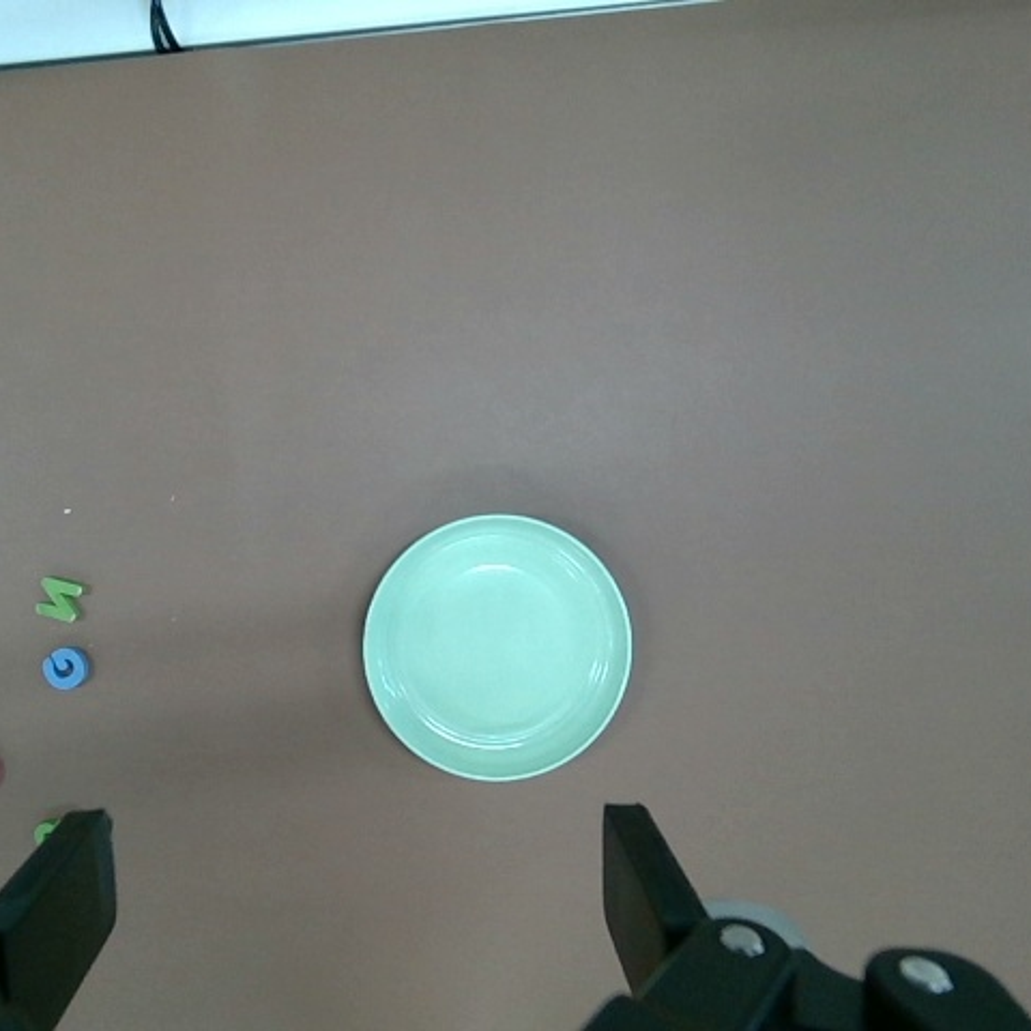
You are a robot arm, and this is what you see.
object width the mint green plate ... 20 centimetres
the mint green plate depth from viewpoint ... 63 centimetres
